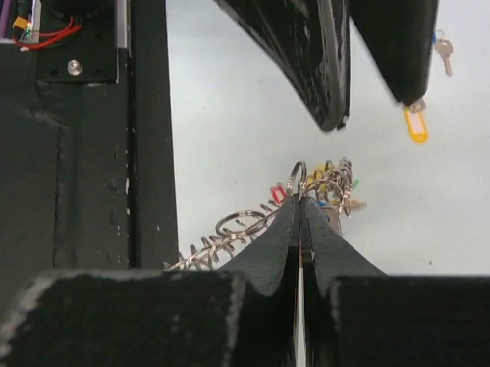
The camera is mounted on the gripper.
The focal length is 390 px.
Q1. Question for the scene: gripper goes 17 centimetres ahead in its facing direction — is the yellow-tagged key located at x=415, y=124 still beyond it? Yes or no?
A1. Yes.

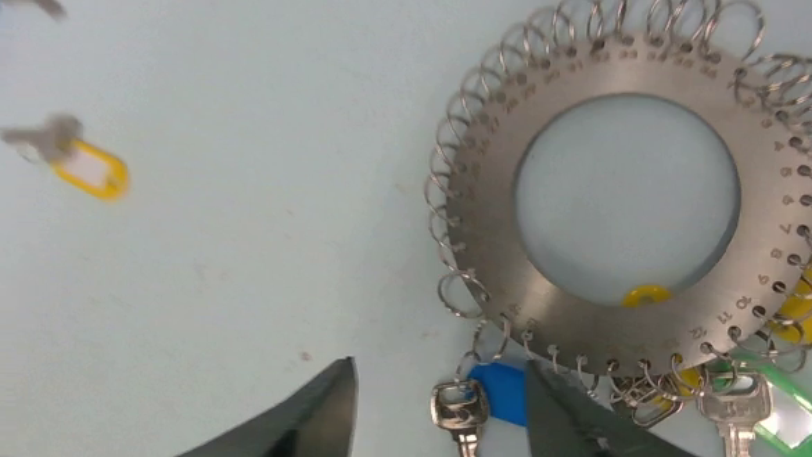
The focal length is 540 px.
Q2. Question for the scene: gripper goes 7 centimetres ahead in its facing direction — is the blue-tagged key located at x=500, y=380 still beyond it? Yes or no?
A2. No.

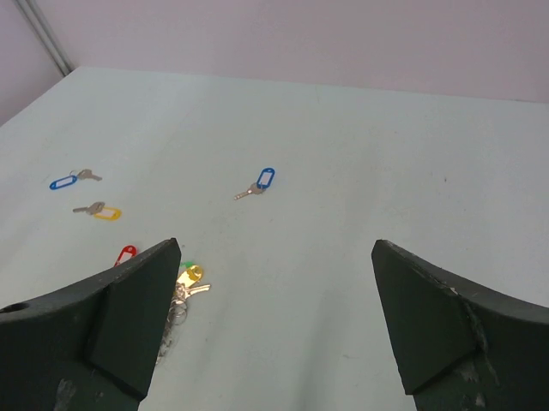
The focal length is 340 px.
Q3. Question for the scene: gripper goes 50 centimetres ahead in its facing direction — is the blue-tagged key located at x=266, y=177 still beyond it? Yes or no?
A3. No.

